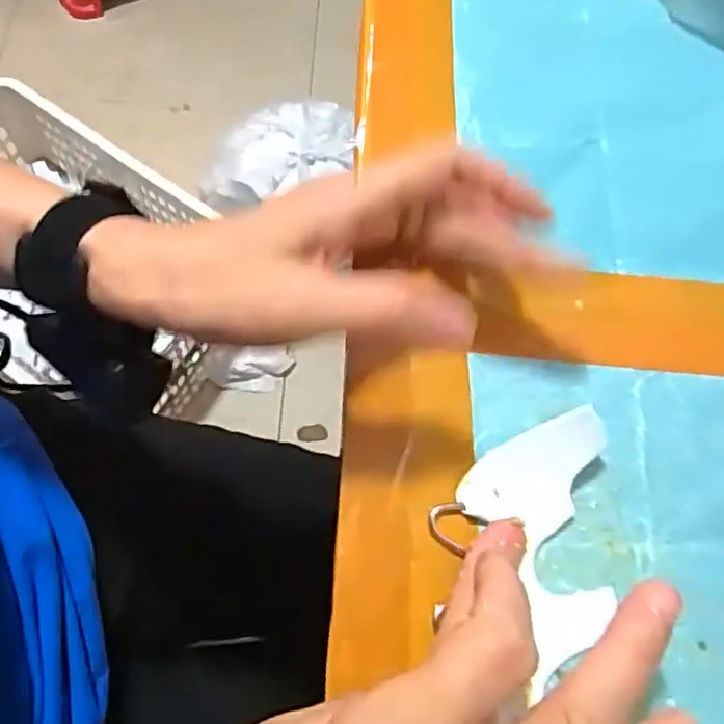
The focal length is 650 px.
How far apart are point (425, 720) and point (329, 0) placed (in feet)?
4.321

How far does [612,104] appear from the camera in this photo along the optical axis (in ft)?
1.093

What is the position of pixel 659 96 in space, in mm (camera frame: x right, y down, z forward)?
(145, -137, 339)

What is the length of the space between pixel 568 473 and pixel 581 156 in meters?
0.150

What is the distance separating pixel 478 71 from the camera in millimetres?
329

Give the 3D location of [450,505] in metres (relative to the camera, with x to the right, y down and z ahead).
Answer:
(0.030, 0.051, 0.274)

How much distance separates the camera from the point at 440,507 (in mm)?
275

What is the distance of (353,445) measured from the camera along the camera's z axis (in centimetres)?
27.5

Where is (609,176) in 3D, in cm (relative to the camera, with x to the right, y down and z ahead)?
(11.4, -9.2, 32.3)

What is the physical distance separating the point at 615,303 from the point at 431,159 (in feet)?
0.420

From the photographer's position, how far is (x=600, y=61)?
1.115ft

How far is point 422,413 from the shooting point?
280 millimetres

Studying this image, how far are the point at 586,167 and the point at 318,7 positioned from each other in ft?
3.633

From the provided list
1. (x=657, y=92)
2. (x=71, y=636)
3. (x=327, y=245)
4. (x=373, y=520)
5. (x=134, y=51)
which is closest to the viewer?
(x=327, y=245)

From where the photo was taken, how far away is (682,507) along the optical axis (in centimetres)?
29.3

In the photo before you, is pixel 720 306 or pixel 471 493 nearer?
pixel 471 493

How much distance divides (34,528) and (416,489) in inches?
9.26

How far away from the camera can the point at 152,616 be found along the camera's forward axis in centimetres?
43.3

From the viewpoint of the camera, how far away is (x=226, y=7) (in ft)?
3.888

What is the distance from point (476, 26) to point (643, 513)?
0.789 ft

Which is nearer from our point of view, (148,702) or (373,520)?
(373,520)

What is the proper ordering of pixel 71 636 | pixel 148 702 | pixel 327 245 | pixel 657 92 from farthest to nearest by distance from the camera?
pixel 148 702 > pixel 71 636 > pixel 657 92 > pixel 327 245

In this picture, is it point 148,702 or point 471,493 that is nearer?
point 471,493
